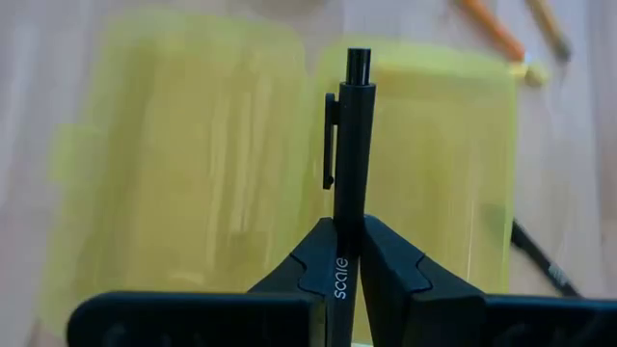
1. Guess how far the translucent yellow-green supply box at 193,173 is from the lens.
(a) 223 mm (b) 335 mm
(a)
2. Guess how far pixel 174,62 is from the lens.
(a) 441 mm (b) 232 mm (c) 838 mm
(b)
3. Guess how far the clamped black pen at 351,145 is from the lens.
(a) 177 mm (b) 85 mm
(b)
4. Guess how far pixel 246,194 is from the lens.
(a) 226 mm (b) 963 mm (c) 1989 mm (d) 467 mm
(a)
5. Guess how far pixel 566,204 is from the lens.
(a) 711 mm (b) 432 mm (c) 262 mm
(c)
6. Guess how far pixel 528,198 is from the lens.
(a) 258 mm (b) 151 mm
(a)
